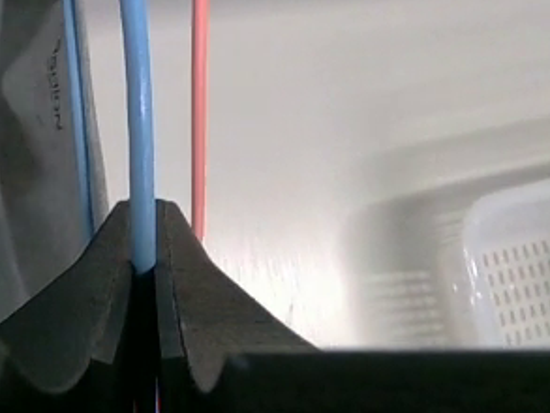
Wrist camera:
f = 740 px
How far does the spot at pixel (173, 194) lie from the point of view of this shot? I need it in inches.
~22.8 in.
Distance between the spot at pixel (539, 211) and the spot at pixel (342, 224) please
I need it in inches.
~5.7 in.
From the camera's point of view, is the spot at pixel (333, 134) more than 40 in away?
No.
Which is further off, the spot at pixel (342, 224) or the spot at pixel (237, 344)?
The spot at pixel (342, 224).
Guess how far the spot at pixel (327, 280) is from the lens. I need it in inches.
~24.0 in.
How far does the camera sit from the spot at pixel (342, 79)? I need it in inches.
~25.0 in.
